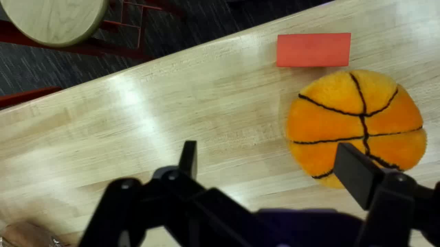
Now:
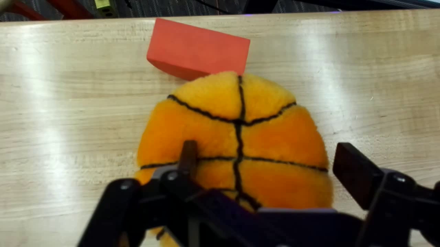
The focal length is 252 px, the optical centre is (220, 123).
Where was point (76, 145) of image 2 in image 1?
[235, 125]
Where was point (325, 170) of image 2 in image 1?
[421, 127]
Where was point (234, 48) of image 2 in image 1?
[339, 43]
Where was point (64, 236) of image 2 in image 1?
[241, 176]
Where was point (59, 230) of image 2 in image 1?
[237, 174]
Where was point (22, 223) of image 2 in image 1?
[216, 173]
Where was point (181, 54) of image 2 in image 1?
[300, 57]
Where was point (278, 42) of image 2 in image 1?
[369, 17]
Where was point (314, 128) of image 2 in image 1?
[412, 101]
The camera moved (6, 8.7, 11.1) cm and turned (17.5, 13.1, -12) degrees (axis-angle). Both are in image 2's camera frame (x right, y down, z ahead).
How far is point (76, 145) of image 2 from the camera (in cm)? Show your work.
Match in image 1: (235, 125)
Lens distortion: small
Corrected for the turn = (235, 125) rotated by (-17.5, -13.1, 12) degrees = (167, 202)
Disparity in x = 167 - 76 = 91 px
Pixels from centre = 167 - 220 = -53 px
Depth = (focal length * move right - pixels from centre * move ahead) / disparity = (252 * 6 - (-53) * 11.1) / 91 = (1512 - (-588.3)) / 91 = 2100.3 / 91 = 23.1 cm
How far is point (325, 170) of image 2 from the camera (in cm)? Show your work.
Match in image 1: (421, 127)
Lens distortion: small
Corrected for the turn = (421, 127) rotated by (-17.5, -13.1, 12) degrees = (338, 235)
Disparity in y = 235 - 170 = 65 px
Pixels from centre = 235 - 123 = 112 px
Depth = (focal length * move down - pixels from centre * move ahead) / disparity = (252 * 8.7 - 112 * 11.1) / 65 = (2192.4 - 1243.2) / 65 = 949.2 / 65 = 14.6 cm
